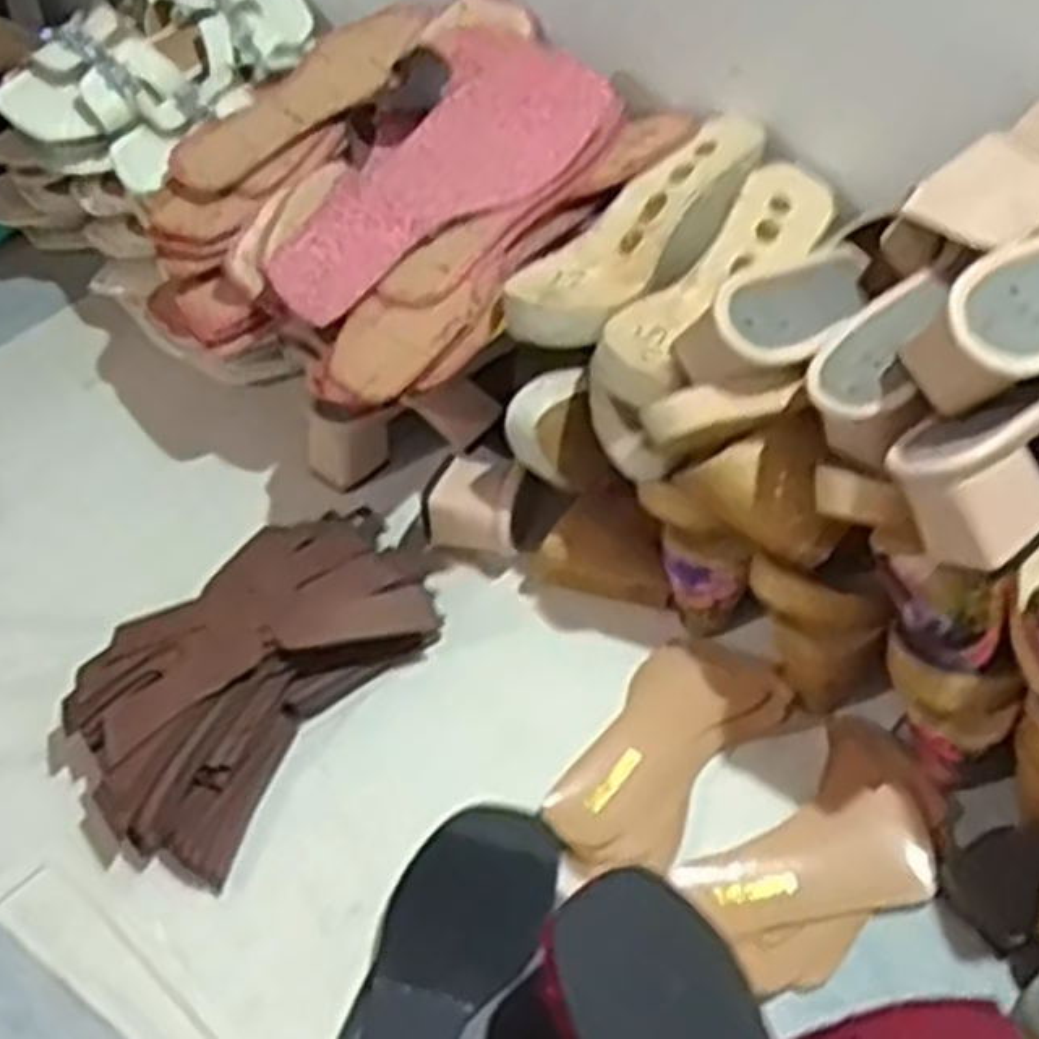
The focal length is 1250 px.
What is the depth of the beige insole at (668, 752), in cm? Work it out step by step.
Edge pixels: (749, 655), (576, 873)
Actual span ≈ 16.8 cm
Apparent span = √((749 − 576)² + (873 − 655)²) = 278 px
Depth = focal length × actual span / apparent span = 1250 × 16.8 / 278 = 75.5 cm
